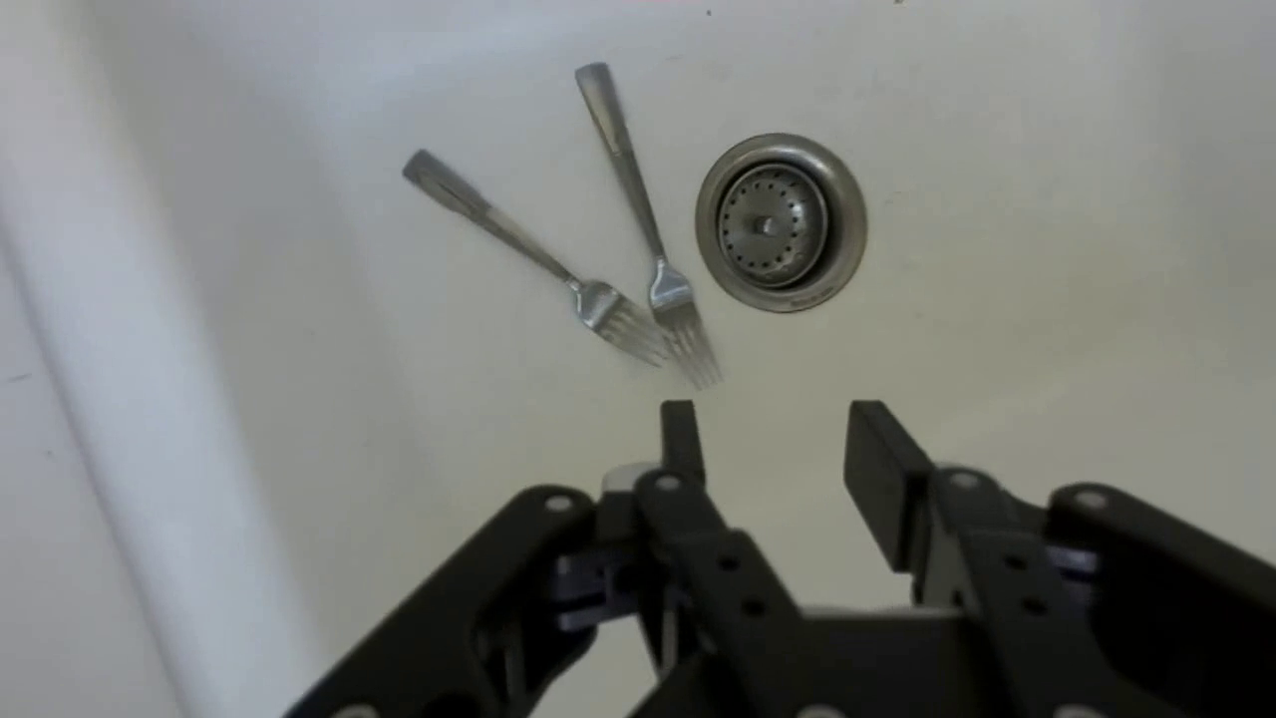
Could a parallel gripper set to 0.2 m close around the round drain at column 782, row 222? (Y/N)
Y.
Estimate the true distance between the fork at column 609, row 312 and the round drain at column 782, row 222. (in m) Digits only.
0.131
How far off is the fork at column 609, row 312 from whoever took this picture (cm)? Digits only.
44.2
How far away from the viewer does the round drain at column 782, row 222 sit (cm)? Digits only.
47.7
